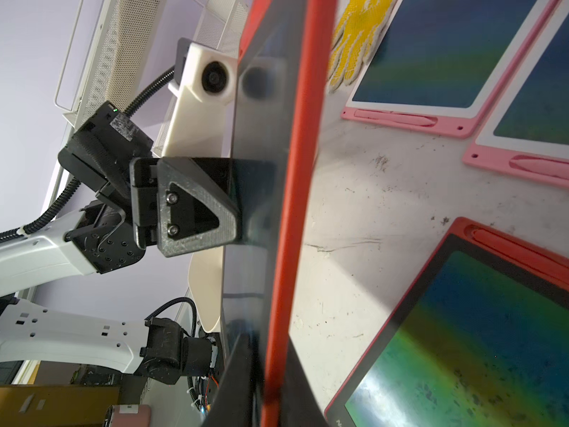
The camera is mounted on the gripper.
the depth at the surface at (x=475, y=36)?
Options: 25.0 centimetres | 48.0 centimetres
25.0 centimetres
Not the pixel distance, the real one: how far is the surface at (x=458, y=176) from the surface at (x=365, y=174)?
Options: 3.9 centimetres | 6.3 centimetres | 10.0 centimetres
10.0 centimetres
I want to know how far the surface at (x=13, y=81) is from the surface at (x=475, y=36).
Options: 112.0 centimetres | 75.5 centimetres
75.5 centimetres
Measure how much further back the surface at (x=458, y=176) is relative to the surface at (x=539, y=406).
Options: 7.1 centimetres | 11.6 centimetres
7.1 centimetres
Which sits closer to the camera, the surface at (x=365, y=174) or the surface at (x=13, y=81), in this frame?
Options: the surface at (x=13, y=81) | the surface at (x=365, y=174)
the surface at (x=365, y=174)
